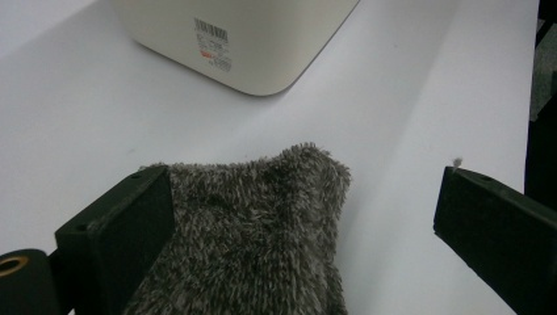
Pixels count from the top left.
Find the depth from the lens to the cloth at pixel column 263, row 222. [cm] 14.5cm
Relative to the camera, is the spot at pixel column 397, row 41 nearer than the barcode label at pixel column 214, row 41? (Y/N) N
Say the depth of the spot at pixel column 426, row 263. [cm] 16.9cm
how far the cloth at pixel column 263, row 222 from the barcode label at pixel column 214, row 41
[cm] 12.5cm
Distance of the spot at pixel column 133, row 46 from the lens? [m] 0.261m
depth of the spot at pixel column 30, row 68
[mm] 243mm
